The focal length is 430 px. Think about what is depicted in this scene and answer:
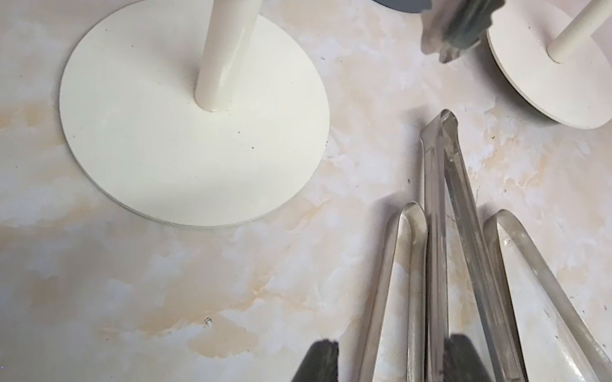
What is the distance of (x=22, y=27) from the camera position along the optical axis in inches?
9.29

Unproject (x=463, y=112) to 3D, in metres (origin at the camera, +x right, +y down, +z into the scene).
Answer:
(0.125, -0.058, 0.316)

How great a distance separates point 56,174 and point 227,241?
3.15 inches

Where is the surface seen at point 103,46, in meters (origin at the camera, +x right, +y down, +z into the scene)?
(-0.105, -0.074, 0.244)

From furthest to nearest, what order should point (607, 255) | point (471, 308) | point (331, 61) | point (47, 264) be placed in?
point (607, 255) → point (331, 61) → point (471, 308) → point (47, 264)

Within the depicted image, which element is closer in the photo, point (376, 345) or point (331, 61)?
point (376, 345)

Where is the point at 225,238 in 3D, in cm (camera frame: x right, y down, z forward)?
(-3.7, 2.0, 23.2)

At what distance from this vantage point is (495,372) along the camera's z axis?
0.789 feet

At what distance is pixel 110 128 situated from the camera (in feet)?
0.757

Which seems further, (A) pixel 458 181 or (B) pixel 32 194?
(A) pixel 458 181

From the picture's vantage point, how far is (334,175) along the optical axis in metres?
0.262

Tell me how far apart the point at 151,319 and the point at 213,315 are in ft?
0.084

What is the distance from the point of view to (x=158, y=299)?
0.705ft

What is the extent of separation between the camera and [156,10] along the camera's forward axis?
0.260 meters

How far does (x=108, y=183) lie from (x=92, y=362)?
0.071 meters

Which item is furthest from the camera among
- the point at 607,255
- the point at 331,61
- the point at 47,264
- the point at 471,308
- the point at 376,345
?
the point at 607,255

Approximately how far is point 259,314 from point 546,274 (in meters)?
0.193

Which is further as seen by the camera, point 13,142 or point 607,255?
point 607,255

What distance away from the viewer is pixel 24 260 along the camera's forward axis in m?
0.206

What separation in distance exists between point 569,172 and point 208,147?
11.37 inches

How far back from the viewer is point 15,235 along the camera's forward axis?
207 millimetres

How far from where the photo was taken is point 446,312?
0.248 meters

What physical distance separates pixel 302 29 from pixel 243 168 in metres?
0.111
